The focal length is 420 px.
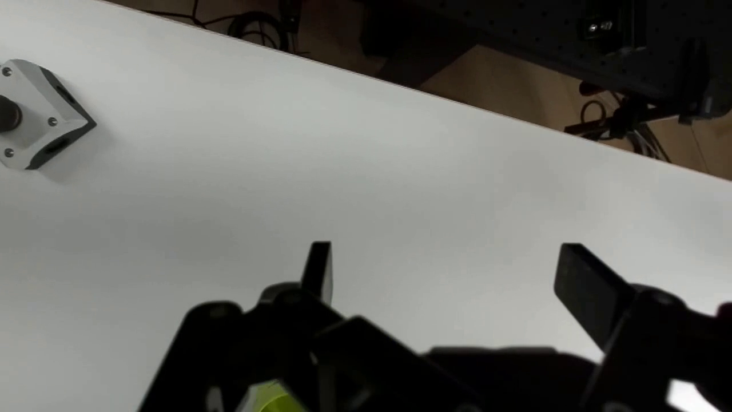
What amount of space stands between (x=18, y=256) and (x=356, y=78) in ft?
1.38

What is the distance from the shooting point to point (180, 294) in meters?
0.48

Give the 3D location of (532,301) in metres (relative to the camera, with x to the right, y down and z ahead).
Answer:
(0.220, 0.125, 0.564)

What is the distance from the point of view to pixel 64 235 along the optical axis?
0.46 m

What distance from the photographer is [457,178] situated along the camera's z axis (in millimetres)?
532

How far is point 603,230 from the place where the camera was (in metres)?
0.57

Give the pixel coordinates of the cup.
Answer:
(281, 402)

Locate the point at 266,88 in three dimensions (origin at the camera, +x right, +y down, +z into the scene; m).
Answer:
(-0.117, -0.138, 0.483)

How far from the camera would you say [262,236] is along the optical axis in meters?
0.50

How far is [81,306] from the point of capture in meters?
0.47

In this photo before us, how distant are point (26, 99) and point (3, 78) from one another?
2.5 centimetres

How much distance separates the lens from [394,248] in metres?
0.53

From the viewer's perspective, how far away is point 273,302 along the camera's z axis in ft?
0.37

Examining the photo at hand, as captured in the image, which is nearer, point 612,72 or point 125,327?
point 125,327

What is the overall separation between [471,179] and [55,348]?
520 mm

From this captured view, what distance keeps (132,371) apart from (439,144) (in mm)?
449

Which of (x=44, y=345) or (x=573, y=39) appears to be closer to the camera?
(x=44, y=345)
